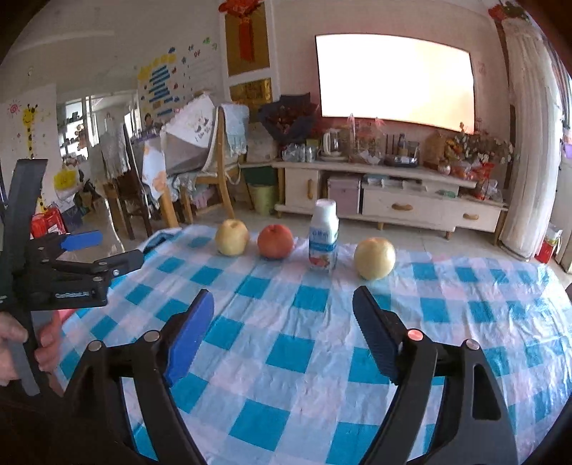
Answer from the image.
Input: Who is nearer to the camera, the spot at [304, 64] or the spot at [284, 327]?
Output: The spot at [304, 64] and the spot at [284, 327] differ in depth, and the closer of them is the spot at [284, 327].
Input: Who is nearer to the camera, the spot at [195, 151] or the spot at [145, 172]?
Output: The spot at [195, 151] and the spot at [145, 172] differ in depth, and the closer of them is the spot at [145, 172].
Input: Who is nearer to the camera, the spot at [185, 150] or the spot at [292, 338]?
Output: The spot at [185, 150] and the spot at [292, 338] differ in depth, and the closer of them is the spot at [292, 338].
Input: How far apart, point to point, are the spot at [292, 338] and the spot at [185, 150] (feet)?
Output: Between the spot at [292, 338] and the spot at [185, 150], the distance is 5.0 feet.
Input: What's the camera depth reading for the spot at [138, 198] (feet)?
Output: The photo places the spot at [138, 198] at a depth of 4.4 feet.
